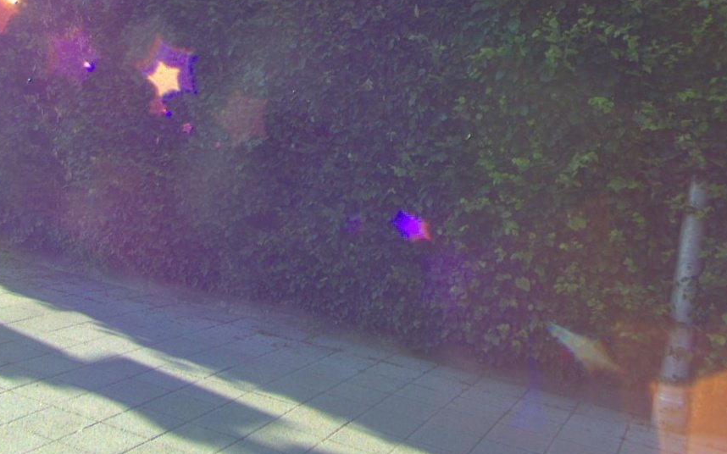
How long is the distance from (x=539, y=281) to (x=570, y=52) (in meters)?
1.37

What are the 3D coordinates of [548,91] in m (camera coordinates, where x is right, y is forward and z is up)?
(1.10, 5.19, 0.79)

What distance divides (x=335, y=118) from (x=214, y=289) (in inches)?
64.4

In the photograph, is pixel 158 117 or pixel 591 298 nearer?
pixel 591 298

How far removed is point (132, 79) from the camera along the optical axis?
6.30 meters

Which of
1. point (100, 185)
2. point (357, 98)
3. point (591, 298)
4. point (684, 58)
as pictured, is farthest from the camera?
point (100, 185)

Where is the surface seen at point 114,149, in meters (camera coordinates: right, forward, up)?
(-1.98, 6.45, 0.59)

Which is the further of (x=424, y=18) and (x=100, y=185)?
(x=100, y=185)

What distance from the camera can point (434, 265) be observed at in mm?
5690

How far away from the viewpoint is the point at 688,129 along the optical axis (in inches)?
195

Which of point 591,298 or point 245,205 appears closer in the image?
point 591,298

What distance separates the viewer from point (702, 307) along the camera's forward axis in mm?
5066

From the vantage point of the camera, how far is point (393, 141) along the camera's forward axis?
18.5 feet

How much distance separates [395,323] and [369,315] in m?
0.19

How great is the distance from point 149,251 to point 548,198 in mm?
3149

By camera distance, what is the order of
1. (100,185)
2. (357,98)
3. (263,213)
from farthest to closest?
1. (100,185)
2. (263,213)
3. (357,98)

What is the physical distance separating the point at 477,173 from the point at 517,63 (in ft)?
2.34

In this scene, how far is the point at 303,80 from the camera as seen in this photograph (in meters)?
5.86

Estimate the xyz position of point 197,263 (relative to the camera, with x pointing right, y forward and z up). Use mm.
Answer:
(-1298, 6460, -281)

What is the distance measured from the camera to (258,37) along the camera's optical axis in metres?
5.88

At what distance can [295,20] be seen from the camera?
5.76m

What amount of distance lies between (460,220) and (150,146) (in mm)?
2486

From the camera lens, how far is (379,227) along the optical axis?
5784mm
